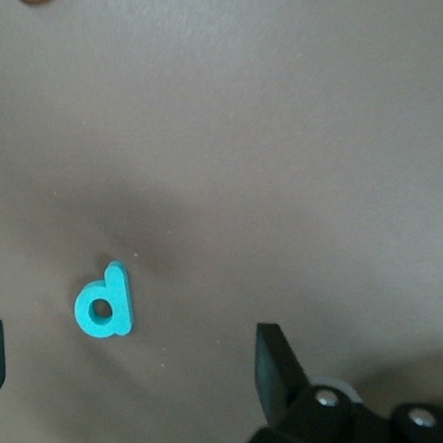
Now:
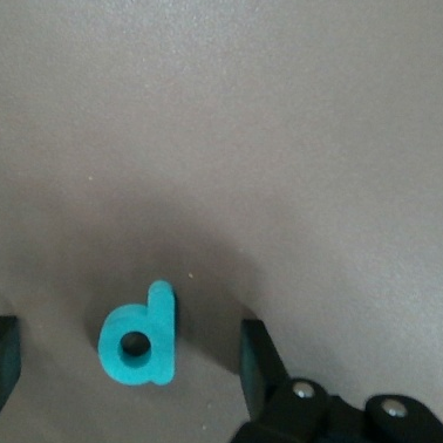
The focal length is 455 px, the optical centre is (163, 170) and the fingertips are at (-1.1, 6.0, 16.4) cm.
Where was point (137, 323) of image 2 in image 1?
[100, 293]
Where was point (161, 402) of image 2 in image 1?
[125, 348]
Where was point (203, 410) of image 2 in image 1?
[158, 351]
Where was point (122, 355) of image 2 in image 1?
[92, 317]
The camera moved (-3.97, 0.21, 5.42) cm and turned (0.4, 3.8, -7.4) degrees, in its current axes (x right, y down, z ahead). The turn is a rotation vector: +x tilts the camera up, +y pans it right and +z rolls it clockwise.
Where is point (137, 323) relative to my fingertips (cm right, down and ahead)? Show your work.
In image 1: (100, 293)
Lens distortion: small
Corrected for the turn = (100, 293) rotated by (-0.4, -3.8, 7.4) degrees = (53, 287)
Disparity in x = 53 - 137 = -84 px
Pixels from centre = 53 - 163 = -110 px
Depth = (focal length * move right - pixels from centre * move ahead) / disparity = (455 * (-3.97) - (-110) * 5.42) / (-84) = (-1806.35 - (-596.2)) / (-84) = -1210.15 / (-84) = 14.4 cm
Right of the camera = (x - centre x) * depth / focal length = (137 - 163) * 14.4 / 455 = -0.8 cm
Down from the camera = (y - centre y) * depth / focal length = (323 - 170) * 14.4 / 455 = 4.8 cm
From the fingertips = (right, down, depth) - fingertips = (-0.8, 4.8, 14.4) - (-1.1, 6.0, 16.4) = (0.3, -1.2, -2.0) cm
Would closing now pinch that exact spot? maybe
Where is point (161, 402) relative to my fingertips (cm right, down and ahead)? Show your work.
In image 1: (125, 348)
Lens distortion: small
Corrected for the turn = (125, 348) rotated by (-0.4, -3.8, 7.4) degrees = (71, 345)
Disparity in x = 71 - 161 = -90 px
Pixels from centre = 71 - 163 = -92 px
Depth = (focal length * move right - pixels from centre * move ahead) / disparity = (455 * (-3.97) - (-92) * 5.42) / (-90) = (-1806.35 - (-498.64)) / (-90) = -1307.71 / (-90) = 14.5 cm
Right of the camera = (x - centre x) * depth / focal length = (161 - 163) * 14.5 / 455 = -0.1 cm
Down from the camera = (y - centre y) * depth / focal length = (402 - 170) * 14.5 / 455 = 7.4 cm
From the fingertips = (right, down, depth) - fingertips = (-0.1, 7.4, 14.5) - (-1.1, 6.0, 16.4) = (1.0, 1.4, -1.9) cm
Would closing now pinch that exact spot? maybe
